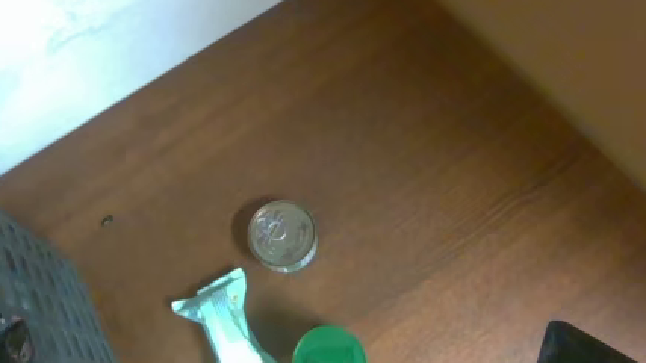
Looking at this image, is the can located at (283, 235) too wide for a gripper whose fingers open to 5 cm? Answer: yes
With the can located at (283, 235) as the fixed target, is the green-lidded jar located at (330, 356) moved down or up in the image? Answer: up
